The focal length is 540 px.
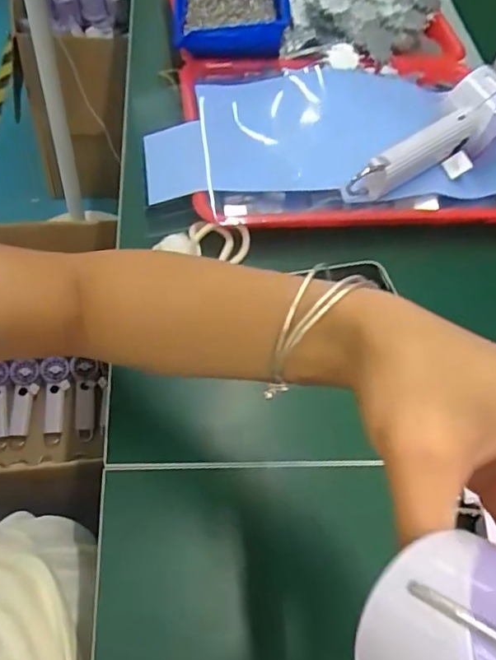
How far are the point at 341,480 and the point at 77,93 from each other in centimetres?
100.7

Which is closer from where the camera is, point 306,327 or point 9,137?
point 306,327

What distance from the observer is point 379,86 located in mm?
625

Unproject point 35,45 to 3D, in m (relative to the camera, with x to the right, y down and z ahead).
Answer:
(-0.407, -0.536, 1.065)

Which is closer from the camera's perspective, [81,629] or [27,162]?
[81,629]

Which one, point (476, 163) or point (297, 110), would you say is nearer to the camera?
point (476, 163)

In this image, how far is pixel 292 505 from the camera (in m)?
0.397

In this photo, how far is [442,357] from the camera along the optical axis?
194mm

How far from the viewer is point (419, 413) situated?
18.2cm

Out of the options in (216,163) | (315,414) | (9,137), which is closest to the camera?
(315,414)

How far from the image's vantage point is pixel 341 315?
234mm

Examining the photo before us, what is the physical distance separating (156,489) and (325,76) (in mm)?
457

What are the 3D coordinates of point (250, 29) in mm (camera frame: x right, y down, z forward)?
(-1, -296, 581)

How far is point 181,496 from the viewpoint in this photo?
1.333 ft

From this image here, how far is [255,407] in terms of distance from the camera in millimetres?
403

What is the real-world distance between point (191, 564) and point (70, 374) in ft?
2.488

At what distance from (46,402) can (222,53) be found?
0.751 metres

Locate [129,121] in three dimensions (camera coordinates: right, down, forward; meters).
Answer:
(-0.129, -0.221, 0.602)

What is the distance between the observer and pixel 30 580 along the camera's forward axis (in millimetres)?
390

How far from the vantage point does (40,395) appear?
1.072 m

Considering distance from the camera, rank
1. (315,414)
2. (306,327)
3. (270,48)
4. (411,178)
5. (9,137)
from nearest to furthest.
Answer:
(306,327)
(315,414)
(411,178)
(270,48)
(9,137)

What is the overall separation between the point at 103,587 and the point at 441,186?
1.503 ft

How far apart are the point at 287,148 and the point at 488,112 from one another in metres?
0.228
